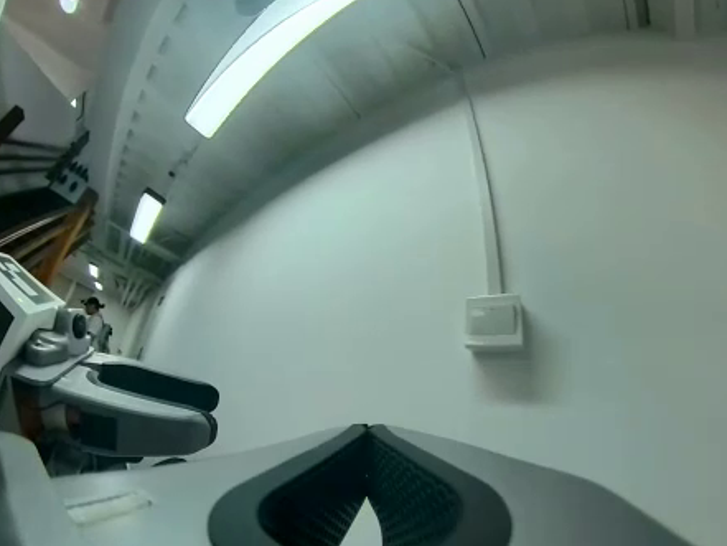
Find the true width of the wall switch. I'd estimate 8.0 centimeters.
